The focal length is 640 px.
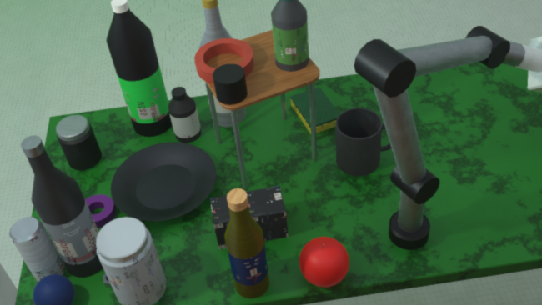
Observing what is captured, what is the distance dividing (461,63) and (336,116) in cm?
39.8

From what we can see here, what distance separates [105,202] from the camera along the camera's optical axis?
4.038 feet

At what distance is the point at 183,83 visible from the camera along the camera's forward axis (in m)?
2.936

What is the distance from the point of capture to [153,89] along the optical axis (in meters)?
1.301

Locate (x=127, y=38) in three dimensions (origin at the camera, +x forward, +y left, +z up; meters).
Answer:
(1.208, 0.273, 0.216)

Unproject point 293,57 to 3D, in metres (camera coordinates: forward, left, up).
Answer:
(1.119, -0.040, 0.168)

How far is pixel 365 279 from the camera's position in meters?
1.088

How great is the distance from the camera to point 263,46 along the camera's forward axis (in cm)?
120.2

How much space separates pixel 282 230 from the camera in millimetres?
1147

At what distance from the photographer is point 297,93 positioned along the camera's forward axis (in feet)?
4.733

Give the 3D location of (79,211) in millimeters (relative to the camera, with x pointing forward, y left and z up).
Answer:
(1039, 311, -96)

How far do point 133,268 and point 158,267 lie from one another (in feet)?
0.220

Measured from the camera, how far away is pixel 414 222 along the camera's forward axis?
1.087 m

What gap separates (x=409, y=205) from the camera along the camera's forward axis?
105.8 cm
